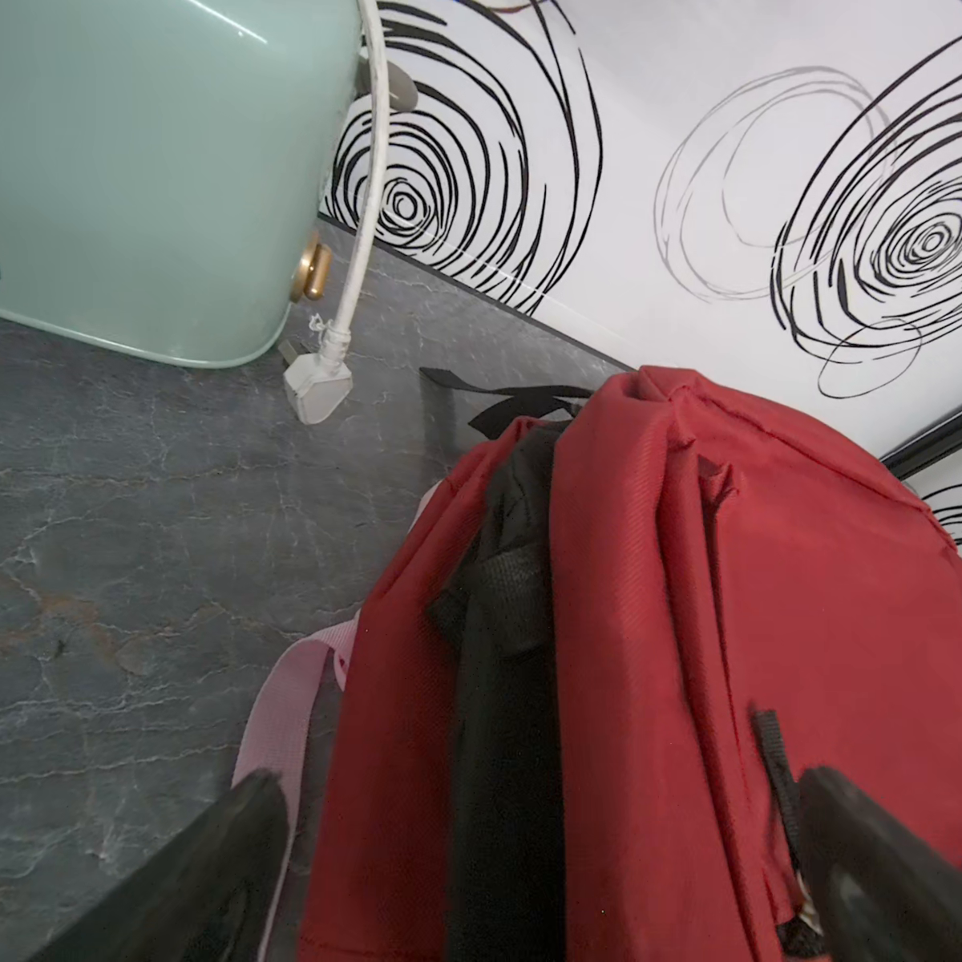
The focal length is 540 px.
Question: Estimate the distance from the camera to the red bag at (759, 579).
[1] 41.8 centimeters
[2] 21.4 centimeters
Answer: 2

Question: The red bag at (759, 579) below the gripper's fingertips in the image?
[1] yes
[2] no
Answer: 2

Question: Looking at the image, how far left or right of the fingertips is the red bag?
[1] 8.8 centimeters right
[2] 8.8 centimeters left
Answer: 1

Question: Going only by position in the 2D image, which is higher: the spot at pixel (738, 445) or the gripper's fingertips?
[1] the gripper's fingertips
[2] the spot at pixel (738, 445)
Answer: 2

